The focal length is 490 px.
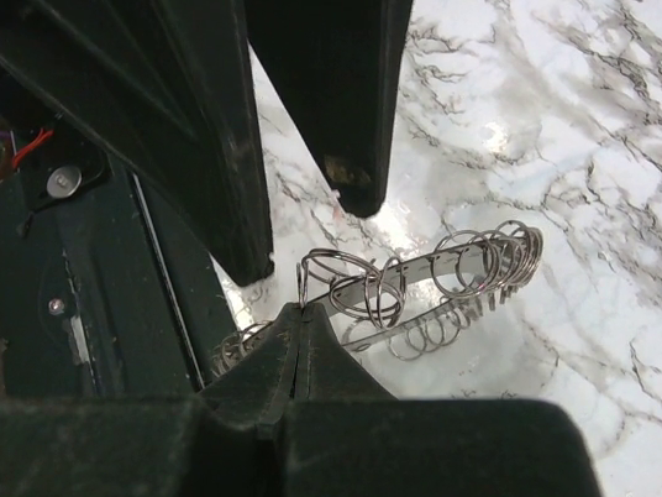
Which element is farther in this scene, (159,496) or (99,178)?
(99,178)

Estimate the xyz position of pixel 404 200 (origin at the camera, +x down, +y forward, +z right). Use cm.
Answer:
(-3.1, 31.8, 4.8)

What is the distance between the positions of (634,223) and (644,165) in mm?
40

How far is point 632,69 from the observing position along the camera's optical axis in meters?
0.322

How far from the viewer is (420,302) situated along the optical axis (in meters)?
0.287

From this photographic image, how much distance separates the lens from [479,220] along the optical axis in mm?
303

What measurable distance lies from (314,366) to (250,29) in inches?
3.71

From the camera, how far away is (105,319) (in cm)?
32.8

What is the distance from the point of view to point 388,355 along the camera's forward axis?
0.282 meters

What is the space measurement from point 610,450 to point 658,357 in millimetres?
56

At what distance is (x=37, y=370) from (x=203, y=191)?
0.293m

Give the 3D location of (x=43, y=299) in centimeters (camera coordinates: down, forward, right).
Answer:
(3.7, 34.1, -20.5)

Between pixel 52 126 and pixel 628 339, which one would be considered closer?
pixel 628 339

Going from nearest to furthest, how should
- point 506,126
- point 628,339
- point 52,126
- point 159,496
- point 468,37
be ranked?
point 159,496
point 628,339
point 506,126
point 468,37
point 52,126

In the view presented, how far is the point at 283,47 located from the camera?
128 millimetres

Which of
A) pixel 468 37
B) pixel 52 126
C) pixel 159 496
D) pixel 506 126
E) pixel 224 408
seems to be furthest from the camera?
pixel 52 126

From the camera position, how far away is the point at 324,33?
0.383 feet

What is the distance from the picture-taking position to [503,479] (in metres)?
0.031

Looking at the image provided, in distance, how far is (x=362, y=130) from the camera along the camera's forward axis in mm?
122

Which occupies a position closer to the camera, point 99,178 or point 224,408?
point 224,408

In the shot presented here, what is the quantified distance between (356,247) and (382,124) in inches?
7.73

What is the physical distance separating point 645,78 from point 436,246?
180mm

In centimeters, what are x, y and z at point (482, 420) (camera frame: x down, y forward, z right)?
(1.2, 3.3, 1.0)
